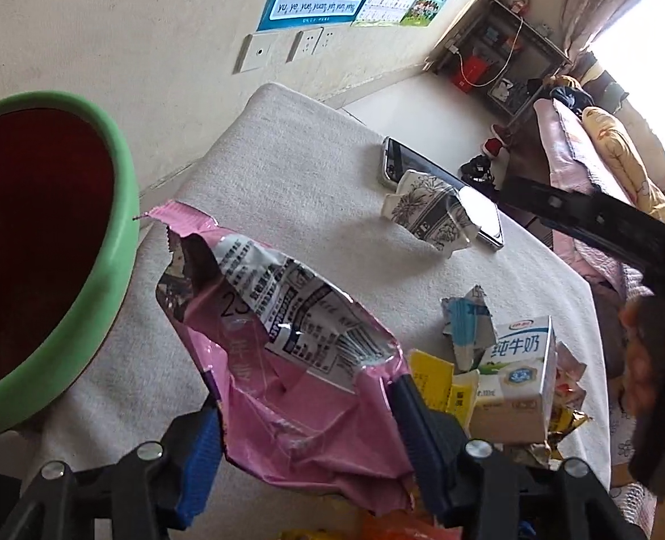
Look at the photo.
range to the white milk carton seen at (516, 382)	182 millimetres
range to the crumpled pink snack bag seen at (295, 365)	113 millimetres
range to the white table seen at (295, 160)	285 millimetres
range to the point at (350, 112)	1246 millimetres
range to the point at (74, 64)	273 millimetres
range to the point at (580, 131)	1212 millimetres
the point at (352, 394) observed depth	111 millimetres
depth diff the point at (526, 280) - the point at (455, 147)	-1159 millimetres
